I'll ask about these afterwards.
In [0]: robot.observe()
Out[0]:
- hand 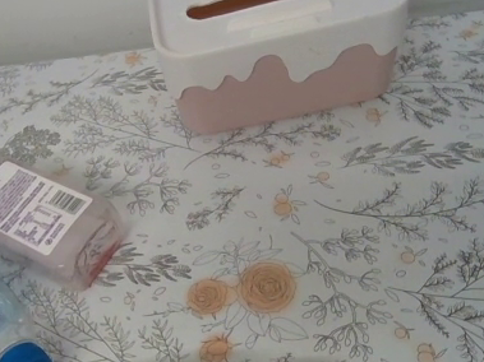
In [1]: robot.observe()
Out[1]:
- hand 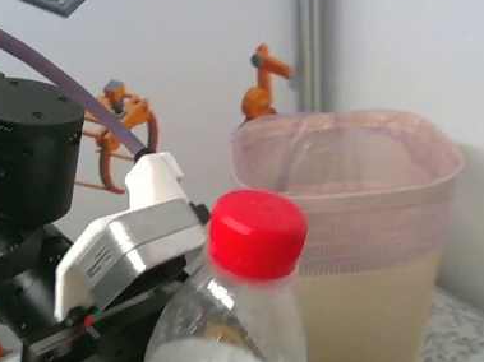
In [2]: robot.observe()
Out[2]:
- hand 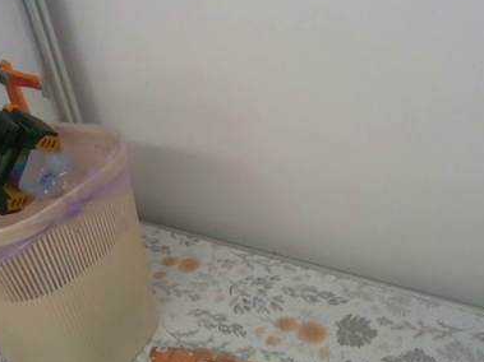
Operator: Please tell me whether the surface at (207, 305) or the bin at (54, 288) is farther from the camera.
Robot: The surface at (207, 305)
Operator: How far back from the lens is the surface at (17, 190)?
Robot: 559 millimeters
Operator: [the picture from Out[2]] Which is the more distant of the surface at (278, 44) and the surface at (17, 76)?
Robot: The surface at (17, 76)
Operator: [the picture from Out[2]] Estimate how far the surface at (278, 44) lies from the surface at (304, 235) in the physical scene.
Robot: 324 millimeters
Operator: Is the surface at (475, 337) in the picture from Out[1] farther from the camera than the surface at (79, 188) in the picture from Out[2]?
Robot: Yes
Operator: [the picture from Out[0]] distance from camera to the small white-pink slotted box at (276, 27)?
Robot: 373 millimeters
